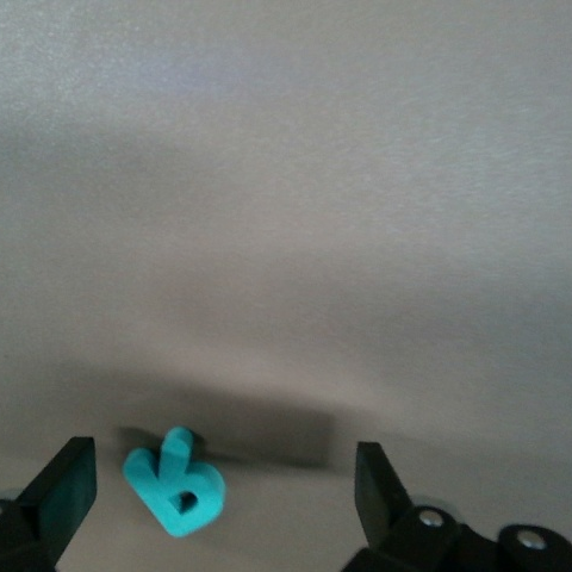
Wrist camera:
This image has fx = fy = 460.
5 centimetres wide hole, the small teal foam letter pass or not Yes.
